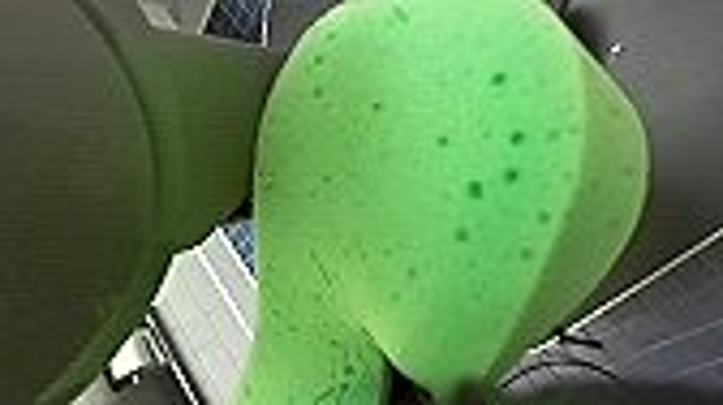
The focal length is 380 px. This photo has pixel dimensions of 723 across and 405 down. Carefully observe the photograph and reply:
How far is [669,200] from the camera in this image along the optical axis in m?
0.35

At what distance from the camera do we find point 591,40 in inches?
14.10

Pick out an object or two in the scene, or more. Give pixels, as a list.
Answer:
- bright green sponge (432, 204)

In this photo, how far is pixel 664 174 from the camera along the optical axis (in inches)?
13.65
